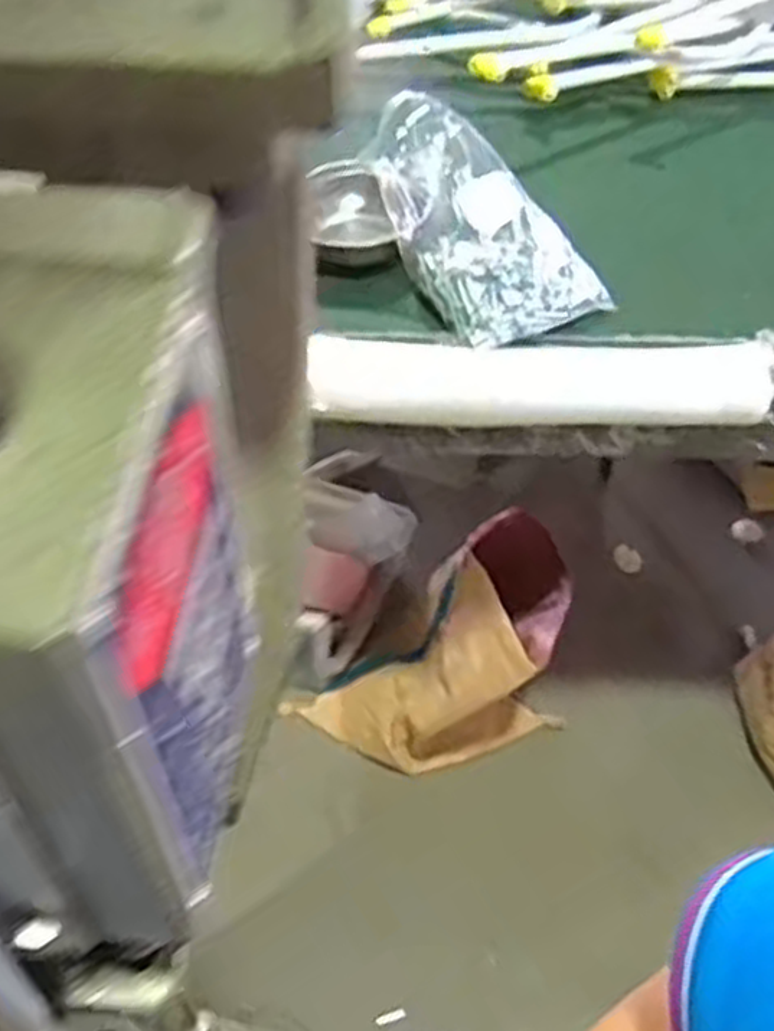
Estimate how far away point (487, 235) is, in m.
0.897
